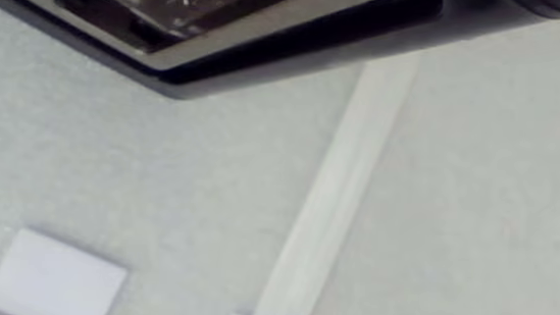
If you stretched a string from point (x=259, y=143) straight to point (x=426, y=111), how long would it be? My estimate is 12.8 cm.
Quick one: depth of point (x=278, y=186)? Depth: 53.3 cm.
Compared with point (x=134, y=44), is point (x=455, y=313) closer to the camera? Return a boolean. False
